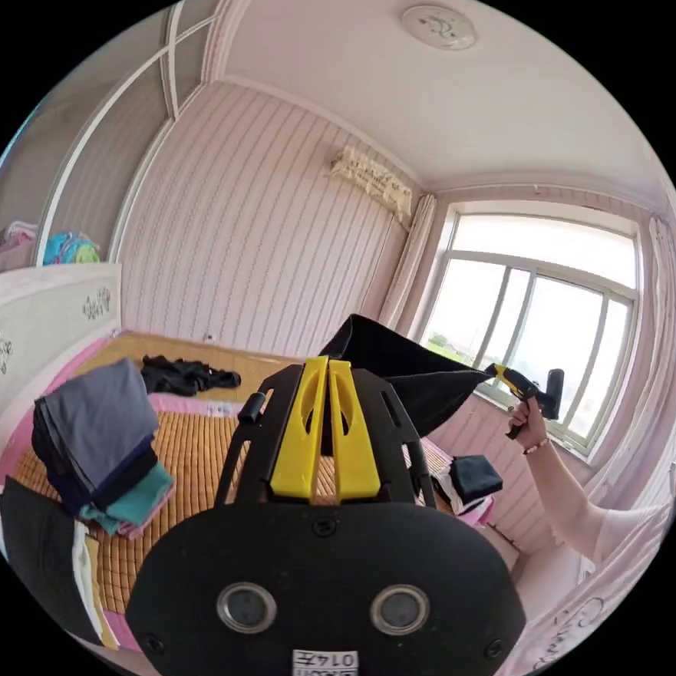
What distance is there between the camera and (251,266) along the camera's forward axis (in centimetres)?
192.7

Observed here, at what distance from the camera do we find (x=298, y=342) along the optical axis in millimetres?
2370

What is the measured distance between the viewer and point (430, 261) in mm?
2440

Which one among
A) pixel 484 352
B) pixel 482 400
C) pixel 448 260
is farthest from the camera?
pixel 448 260

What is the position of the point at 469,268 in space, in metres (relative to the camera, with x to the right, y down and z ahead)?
(1.602, -0.875, 2.292)

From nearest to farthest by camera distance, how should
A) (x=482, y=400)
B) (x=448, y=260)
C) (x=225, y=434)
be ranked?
1. (x=225, y=434)
2. (x=482, y=400)
3. (x=448, y=260)

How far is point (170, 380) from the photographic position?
3.216 feet

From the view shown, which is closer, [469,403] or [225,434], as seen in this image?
[225,434]

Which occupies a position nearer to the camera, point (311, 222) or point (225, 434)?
point (225, 434)

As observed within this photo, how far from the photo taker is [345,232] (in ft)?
7.418

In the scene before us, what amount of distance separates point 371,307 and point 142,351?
246.6cm

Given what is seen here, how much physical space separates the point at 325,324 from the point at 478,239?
218.9 cm

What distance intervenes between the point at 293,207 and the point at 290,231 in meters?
0.253

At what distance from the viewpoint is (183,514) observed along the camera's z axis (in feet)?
1.365

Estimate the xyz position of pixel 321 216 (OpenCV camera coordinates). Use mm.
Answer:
(-170, -1279, 2087)

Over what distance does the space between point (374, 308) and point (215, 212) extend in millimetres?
2090

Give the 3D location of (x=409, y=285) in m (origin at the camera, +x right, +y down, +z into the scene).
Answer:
(0.871, -0.656, 2.534)

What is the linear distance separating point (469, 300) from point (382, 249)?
3.954 ft

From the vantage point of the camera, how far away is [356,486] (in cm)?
5.7

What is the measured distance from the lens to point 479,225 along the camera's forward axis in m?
2.208

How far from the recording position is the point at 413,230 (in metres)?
2.532

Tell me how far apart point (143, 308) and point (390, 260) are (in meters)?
2.790
